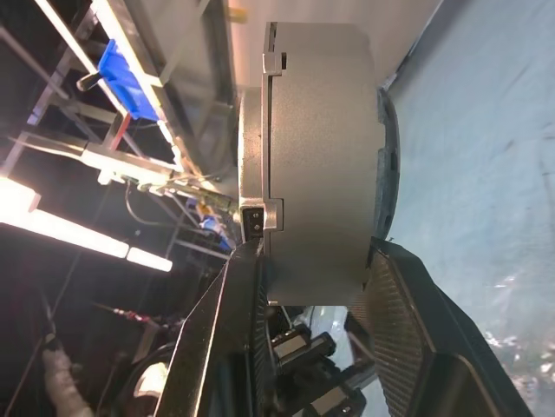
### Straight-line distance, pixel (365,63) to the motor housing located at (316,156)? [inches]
Somewhere around 1.1in.

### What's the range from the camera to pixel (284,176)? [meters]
Close to 0.083m.

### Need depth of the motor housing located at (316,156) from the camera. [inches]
3.2in from the camera.

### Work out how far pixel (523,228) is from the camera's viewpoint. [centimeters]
That's 23.5cm.

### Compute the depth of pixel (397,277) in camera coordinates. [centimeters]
Approximately 7.4cm.

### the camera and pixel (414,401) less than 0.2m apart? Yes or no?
Yes.

